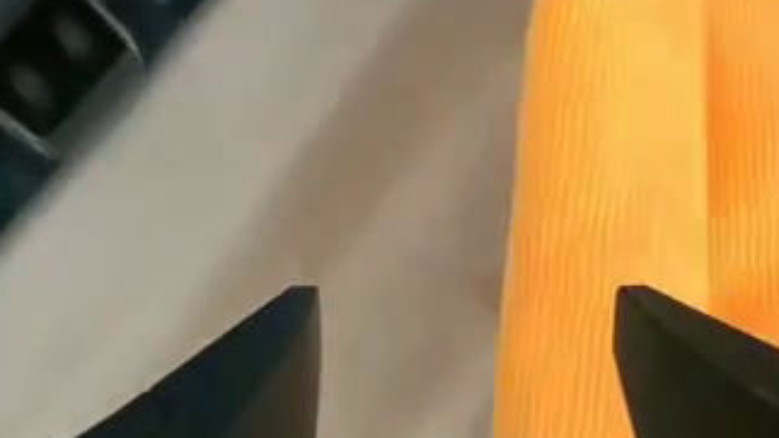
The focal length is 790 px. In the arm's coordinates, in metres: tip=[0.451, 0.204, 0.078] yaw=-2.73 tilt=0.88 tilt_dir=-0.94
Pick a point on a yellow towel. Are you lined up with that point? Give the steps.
Yellow towel: pixel (768, 160)
Going straight down, the gripper lands at: (549, 431)
Offset right in the image ≈ 0.056 m
Offset up in the image ≈ 0.056 m
Image right, in the arm's axes = (cos(yaw), sin(yaw)) = (cos(-2.73), sin(-2.73)) = (-0.916, -0.400)
Image up, in the arm's axes = (-sin(yaw), cos(yaw)) = (0.400, -0.916)
Move = offset right × image right + offset up × image up = 0.056 × (-0.916, -0.400) + 0.056 × (0.400, -0.916) = (-0.029, -0.074) m
Target = tip + move = (0.451, 0.204) + (-0.029, -0.074) = (0.422, 0.130) m
Length of the move = √((-0.029)² + (-0.074)²) = 0.079 m
Lined up (within 0.02 m)? 0.079 ≥ 0.02, so no
